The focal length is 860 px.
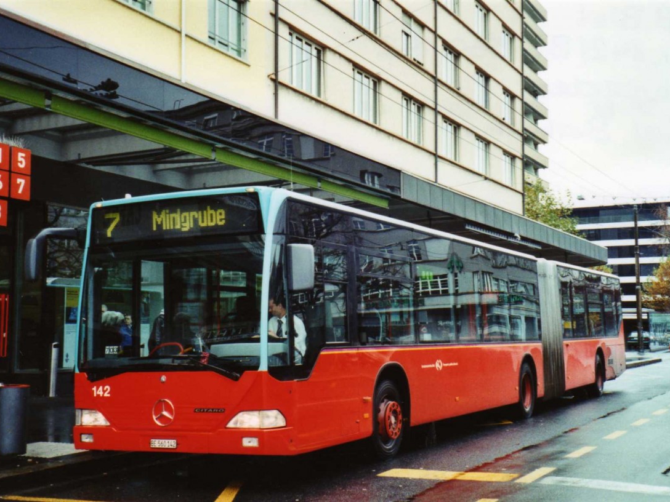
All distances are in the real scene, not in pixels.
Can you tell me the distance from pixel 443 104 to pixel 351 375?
75.7 ft

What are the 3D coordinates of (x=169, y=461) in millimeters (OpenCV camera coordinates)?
(-1961, 2484, 10145)

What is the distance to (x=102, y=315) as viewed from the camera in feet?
28.0

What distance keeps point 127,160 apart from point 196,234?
22.0 feet

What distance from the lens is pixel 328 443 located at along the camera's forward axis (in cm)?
852

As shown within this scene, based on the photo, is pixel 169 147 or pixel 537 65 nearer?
pixel 169 147

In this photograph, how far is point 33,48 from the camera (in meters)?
10.4

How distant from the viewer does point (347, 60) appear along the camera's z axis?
23.9 m

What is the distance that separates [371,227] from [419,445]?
130 inches

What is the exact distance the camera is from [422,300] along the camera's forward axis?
1115 cm

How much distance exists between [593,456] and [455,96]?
77.6 ft

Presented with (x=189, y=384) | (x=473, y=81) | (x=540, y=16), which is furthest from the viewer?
(x=540, y=16)

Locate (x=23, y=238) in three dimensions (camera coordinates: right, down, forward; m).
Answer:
(-5.87, -0.24, 16.16)

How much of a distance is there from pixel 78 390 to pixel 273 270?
7.89 feet

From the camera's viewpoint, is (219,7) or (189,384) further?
(219,7)

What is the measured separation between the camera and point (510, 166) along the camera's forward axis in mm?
38487

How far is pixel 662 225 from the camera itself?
72.0m

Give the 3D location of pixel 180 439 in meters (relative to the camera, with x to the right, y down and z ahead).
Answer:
(-1.44, 1.76, 7.99)

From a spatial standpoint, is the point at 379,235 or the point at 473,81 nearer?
the point at 379,235

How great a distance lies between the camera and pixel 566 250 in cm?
3300

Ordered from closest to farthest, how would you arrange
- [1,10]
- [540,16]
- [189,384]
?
[189,384]
[1,10]
[540,16]

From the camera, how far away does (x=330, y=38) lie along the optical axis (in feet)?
75.3

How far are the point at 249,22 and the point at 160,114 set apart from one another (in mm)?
7492
